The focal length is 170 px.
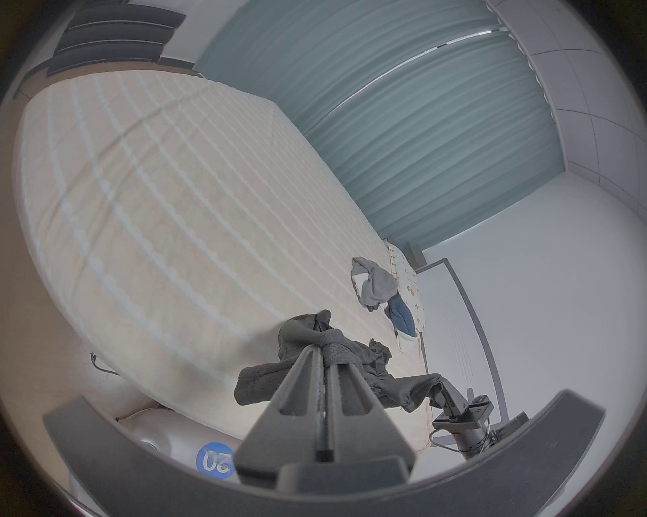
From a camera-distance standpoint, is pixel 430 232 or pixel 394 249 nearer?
pixel 394 249

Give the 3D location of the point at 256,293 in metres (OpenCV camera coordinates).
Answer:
(-0.126, 0.068, 0.318)

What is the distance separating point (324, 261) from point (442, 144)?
5.135ft

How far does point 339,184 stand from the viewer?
1.260 metres

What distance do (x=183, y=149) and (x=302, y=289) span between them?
44.2 cm

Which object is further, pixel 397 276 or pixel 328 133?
pixel 328 133

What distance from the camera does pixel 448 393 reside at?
183mm

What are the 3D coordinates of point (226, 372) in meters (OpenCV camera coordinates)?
(-0.141, 0.170, 0.209)

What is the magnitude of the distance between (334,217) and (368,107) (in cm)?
114.5

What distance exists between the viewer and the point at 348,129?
1.278 m

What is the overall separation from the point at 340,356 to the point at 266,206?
44.7 centimetres

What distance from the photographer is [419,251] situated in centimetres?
179.8

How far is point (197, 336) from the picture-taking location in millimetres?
202

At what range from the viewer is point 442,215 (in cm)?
154.9

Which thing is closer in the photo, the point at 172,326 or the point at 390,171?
the point at 172,326

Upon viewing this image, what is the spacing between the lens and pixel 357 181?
1.536 metres

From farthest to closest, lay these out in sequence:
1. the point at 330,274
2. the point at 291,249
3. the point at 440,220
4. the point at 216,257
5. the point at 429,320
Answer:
1. the point at 440,220
2. the point at 429,320
3. the point at 330,274
4. the point at 291,249
5. the point at 216,257

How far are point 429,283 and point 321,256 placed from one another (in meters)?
1.329

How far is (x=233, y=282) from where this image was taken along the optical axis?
0.947 ft

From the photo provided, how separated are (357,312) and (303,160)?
2.616 feet

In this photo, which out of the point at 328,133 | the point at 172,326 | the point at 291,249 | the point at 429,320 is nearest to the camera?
the point at 172,326

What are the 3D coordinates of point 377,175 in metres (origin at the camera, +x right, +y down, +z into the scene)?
(0.508, -0.755, 1.469)

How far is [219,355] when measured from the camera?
21.4cm
